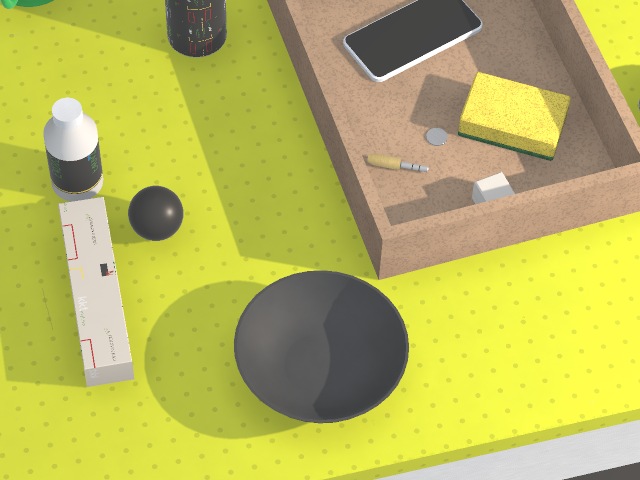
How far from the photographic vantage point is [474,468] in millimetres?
2810

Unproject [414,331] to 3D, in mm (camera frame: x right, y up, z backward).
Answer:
(95, -92, -1859)

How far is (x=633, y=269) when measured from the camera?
190.6 cm

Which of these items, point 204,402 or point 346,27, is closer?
point 204,402

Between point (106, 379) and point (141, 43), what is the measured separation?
43.0 centimetres

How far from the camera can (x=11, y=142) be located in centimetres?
197.4

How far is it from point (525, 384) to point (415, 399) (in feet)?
0.364

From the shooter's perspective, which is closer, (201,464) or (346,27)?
(201,464)

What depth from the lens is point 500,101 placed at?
1977 millimetres

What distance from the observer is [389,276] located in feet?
6.207

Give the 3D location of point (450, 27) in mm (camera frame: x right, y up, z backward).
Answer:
(146, 237, -2062)

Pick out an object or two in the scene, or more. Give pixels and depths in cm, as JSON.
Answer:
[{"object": "bowl", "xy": [321, 346], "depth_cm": 184.2}, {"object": "box", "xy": [96, 292], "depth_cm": 183.2}]

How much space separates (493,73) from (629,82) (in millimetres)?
151

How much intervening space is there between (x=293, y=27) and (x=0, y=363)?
481 millimetres

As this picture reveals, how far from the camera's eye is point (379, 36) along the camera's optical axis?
6.732 ft

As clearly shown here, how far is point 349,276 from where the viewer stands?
1.840 meters

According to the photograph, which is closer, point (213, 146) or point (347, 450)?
point (347, 450)

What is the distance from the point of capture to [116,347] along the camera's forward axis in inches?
70.79
